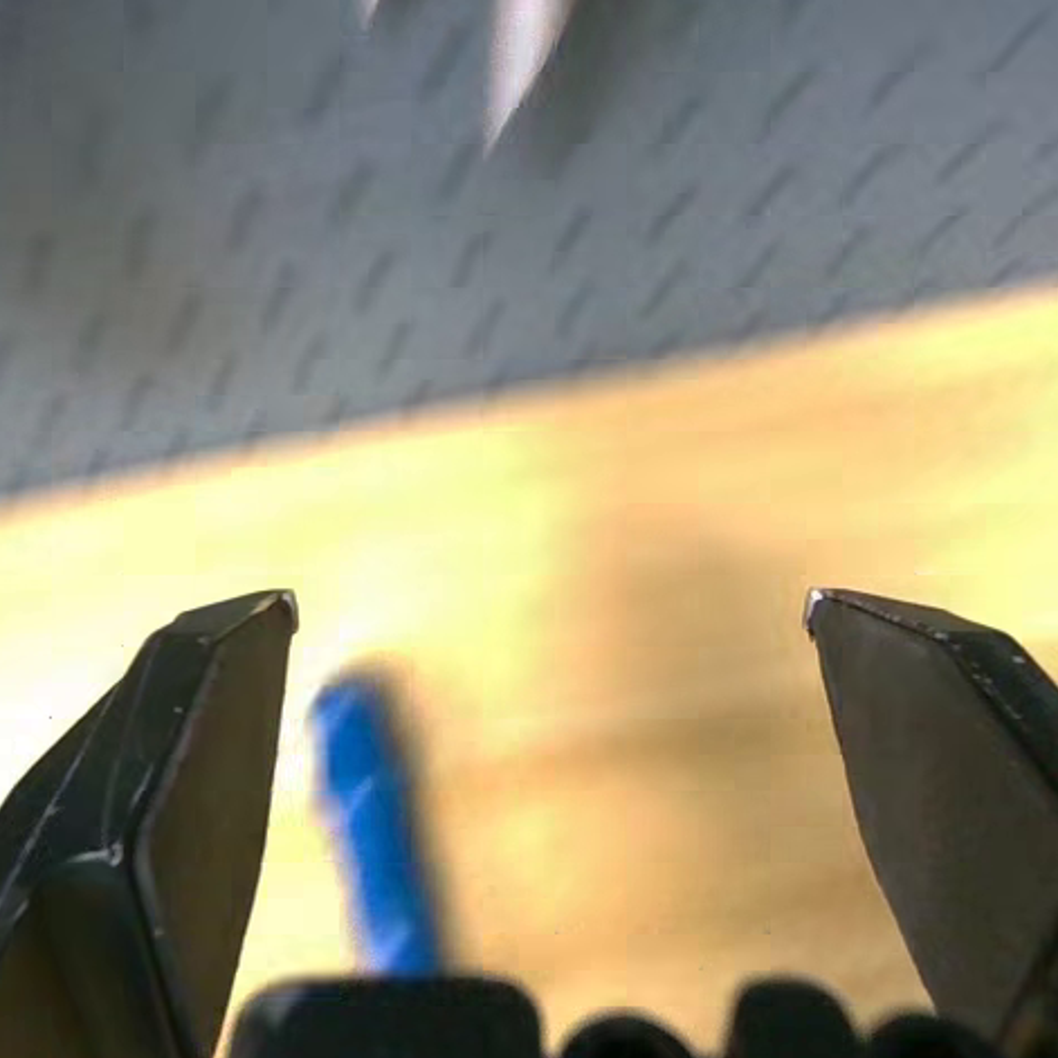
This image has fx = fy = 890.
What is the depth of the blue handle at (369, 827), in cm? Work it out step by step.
Actual span ~ 1.9 cm
Opposite edges: (333, 835), (415, 819)
Apparent span = sqrt((415 - 333)**2 + (835 - 819)**2) = 84 px
Depth = focal length * actual span / apparent span = 890 * 1.9 / 84 = 20.1 cm
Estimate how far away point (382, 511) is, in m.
0.248
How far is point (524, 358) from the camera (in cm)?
24.9
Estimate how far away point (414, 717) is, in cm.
21.8
